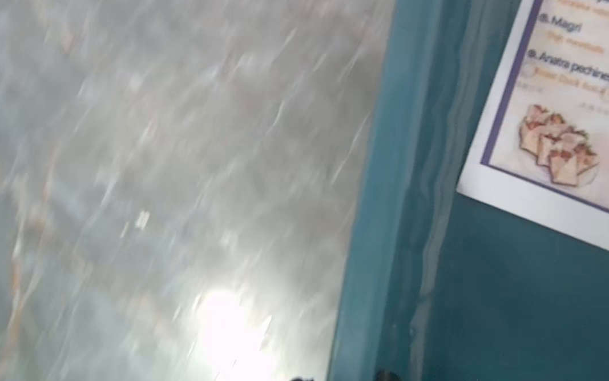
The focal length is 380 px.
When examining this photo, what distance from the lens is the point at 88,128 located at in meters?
0.160

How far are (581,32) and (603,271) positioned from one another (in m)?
0.072

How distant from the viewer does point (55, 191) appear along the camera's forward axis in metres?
0.161

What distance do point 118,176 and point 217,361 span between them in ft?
0.248

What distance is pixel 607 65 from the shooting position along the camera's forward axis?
11.4 centimetres

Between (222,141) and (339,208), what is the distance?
0.050 metres

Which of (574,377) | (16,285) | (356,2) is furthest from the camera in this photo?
(16,285)

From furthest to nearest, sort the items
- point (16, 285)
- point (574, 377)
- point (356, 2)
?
point (16, 285) > point (356, 2) > point (574, 377)

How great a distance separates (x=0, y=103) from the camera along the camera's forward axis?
167mm

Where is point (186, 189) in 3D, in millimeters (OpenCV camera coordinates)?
(-44, -1, 151)

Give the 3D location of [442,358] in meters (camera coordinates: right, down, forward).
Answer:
(0.046, 0.051, 0.123)

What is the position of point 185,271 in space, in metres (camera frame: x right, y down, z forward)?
(-0.044, 0.028, 0.150)

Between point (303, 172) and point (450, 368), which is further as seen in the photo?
point (303, 172)

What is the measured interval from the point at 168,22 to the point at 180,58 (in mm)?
15

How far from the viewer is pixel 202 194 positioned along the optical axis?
150 millimetres

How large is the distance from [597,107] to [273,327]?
0.428 ft

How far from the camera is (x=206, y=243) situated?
0.149 m

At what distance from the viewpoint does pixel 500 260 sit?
0.393 ft

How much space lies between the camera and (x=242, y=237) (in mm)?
146

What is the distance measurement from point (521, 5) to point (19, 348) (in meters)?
0.218

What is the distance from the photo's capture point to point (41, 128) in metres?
0.163

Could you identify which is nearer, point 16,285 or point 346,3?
point 346,3

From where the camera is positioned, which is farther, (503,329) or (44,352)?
(44,352)
